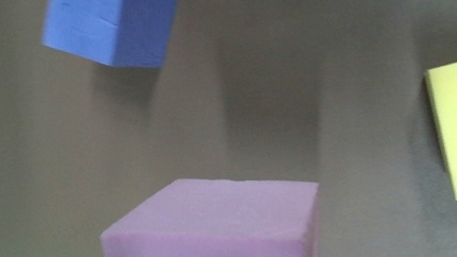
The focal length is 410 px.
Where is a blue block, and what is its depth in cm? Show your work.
Position in the image: (110, 13)
Edges: (48, 1), (171, 26)
Size in the image = sqrt((171 - 48)**2 + (26 - 1)**2) = 126 px
Actual size ~ 8.1 cm
Depth = focal length * actual size / size in the image = 410 * 8.1 / 126 = 26.4 cm
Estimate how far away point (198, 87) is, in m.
0.299
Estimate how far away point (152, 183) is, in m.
0.322
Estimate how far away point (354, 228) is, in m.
0.268
